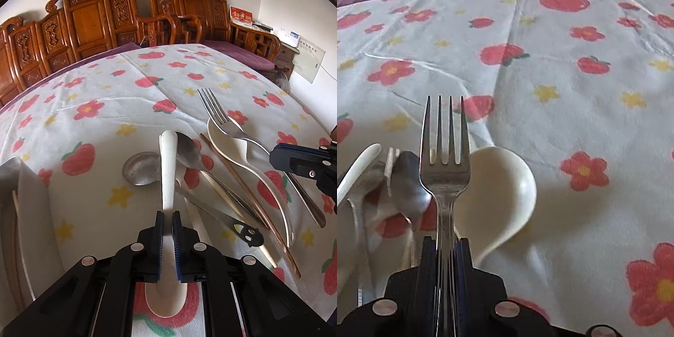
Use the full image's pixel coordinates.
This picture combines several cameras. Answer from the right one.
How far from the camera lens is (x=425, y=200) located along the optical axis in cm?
19.6

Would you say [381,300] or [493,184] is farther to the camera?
[493,184]

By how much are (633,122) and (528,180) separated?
0.120 meters

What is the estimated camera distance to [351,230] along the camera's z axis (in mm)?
190

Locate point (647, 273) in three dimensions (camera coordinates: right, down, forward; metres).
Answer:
(0.086, 0.060, 0.162)

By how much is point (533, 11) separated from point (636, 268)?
370mm

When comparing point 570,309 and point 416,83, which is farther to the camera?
point 416,83

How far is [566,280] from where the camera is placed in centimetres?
16.4

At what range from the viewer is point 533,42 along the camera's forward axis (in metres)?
0.339

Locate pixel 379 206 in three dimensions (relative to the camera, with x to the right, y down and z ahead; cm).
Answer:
(-8.7, 2.6, 20.1)

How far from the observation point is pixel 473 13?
41.6 cm

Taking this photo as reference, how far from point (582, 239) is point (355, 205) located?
15.4 centimetres

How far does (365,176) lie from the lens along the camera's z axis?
19.6cm

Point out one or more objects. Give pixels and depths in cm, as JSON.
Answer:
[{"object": "steel fork", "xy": [444, 175], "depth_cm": 15.2}]

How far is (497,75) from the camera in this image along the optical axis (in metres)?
0.298

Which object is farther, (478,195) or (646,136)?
(646,136)

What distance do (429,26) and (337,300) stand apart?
37.0 centimetres

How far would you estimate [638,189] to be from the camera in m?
0.201
